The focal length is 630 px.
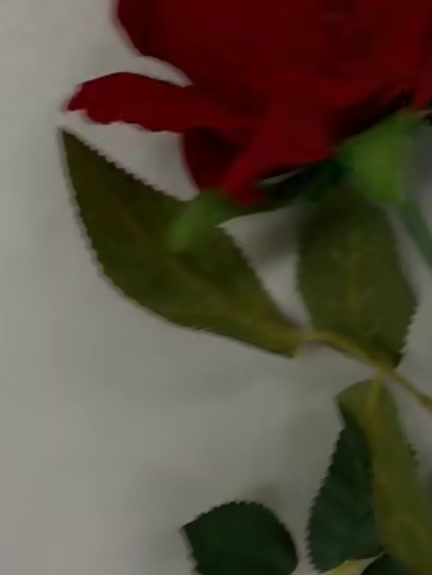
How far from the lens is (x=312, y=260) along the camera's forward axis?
173mm

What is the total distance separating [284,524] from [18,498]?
8.1 centimetres

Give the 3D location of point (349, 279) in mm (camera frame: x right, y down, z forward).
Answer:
(37, -2, 173)

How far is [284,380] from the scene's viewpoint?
0.182 meters

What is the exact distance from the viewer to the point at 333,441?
0.612ft

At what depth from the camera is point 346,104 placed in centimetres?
10.7

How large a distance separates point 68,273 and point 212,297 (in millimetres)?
43

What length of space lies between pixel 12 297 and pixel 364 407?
10.0cm

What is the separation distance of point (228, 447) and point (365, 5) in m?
0.130

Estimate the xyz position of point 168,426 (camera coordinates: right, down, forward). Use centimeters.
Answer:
(-1.4, 4.1, 18.6)

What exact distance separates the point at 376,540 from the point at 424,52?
0.439 ft

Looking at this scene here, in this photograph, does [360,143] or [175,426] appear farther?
[175,426]

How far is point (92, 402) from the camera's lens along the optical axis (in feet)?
0.606

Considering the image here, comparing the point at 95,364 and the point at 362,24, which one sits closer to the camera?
the point at 362,24

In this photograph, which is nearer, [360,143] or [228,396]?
[360,143]

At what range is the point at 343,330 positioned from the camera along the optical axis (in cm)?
17.5

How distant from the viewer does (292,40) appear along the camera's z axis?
3.96 inches

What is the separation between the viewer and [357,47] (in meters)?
0.102

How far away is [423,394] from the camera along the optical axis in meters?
0.177

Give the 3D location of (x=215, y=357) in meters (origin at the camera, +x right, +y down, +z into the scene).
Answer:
(0.000, 0.020, 0.181)

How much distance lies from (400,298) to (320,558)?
0.076 metres
